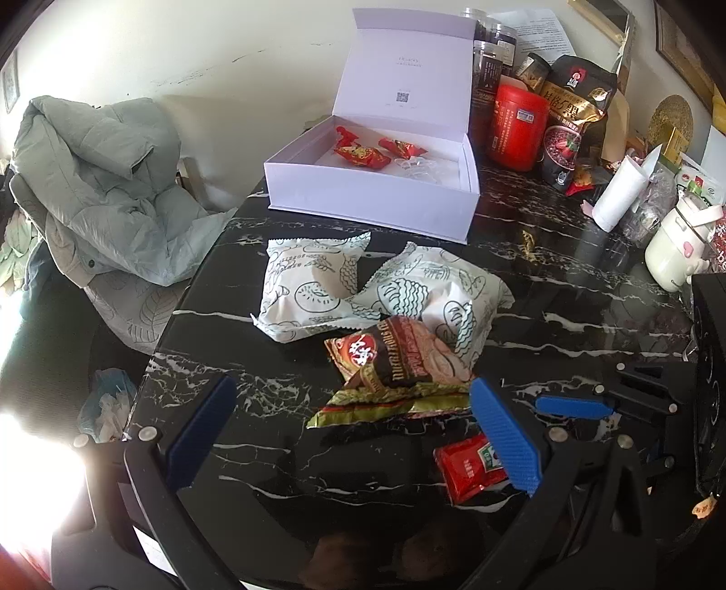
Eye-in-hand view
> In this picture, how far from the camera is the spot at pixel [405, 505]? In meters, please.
About 0.12 m
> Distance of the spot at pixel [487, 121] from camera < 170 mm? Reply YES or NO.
NO
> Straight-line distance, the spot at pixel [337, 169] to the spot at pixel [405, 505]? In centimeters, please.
About 28 cm
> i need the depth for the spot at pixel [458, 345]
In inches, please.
About 6 in
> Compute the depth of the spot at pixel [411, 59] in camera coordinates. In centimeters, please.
About 36 cm
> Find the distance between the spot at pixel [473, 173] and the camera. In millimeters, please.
About 272 mm
